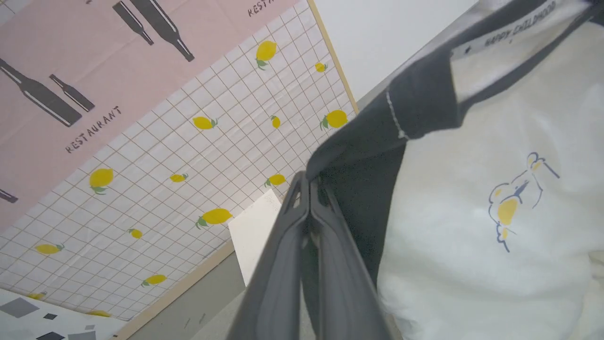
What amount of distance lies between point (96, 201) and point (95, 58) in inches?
15.96

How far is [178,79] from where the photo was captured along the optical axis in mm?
632

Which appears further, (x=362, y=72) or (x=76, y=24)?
(x=362, y=72)

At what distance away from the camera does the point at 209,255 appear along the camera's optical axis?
3.137 ft

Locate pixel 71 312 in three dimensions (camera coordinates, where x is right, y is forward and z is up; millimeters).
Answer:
(-817, 784, -543)

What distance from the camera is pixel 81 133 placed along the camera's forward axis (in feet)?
1.921

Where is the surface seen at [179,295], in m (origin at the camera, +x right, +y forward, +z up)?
(-0.511, 0.980, -0.573)

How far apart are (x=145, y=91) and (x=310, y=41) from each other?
0.507 m

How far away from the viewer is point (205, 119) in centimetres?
71.2

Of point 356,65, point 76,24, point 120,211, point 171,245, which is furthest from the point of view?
point 356,65

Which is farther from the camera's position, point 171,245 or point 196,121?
point 171,245

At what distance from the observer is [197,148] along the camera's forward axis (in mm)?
739

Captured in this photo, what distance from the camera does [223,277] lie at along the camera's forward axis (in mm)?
938

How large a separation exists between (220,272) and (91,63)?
32.87 inches

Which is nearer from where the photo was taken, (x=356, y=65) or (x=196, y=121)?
(x=196, y=121)

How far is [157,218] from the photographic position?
0.784 m

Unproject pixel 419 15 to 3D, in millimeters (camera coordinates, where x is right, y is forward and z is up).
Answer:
(598, 1118, 721)

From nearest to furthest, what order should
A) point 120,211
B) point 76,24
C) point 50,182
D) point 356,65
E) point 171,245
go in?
1. point 76,24
2. point 50,182
3. point 120,211
4. point 171,245
5. point 356,65

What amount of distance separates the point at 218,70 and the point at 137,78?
0.206 metres

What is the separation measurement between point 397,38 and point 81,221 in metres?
1.448

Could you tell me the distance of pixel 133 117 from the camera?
0.624 m

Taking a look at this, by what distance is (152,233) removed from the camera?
0.798 m

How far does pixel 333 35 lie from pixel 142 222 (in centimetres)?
100.6
